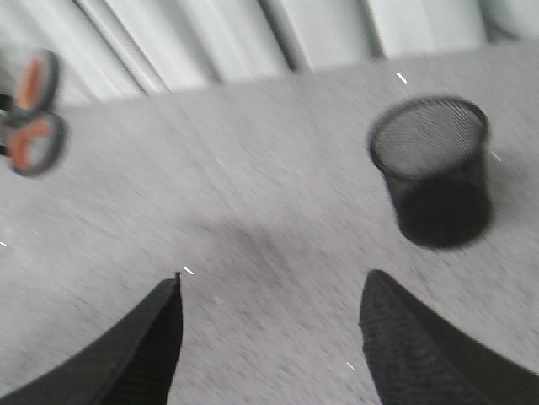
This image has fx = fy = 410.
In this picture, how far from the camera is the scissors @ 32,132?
approximately 284 millimeters
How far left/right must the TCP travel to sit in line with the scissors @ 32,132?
left: 162 millimeters
